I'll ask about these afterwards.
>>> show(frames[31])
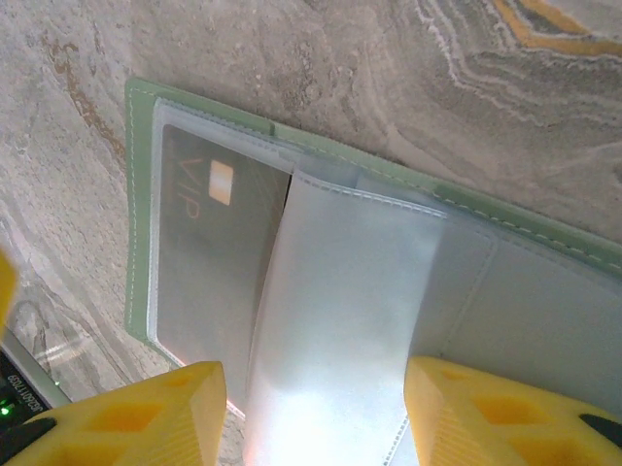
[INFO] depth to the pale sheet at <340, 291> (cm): 9.2
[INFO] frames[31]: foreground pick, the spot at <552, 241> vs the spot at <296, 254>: spot at <552, 241>
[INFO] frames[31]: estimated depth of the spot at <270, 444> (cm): 11.8
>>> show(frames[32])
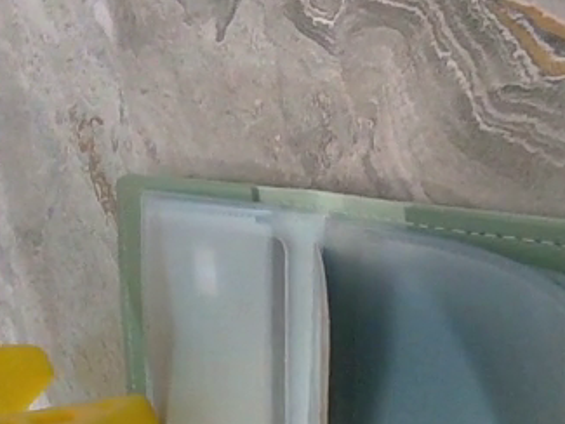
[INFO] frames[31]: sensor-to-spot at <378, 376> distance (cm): 9.7
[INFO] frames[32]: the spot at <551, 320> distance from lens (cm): 9.1
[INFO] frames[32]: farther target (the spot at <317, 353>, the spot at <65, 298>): spot at <65, 298>
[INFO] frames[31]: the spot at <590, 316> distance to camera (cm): 7.0
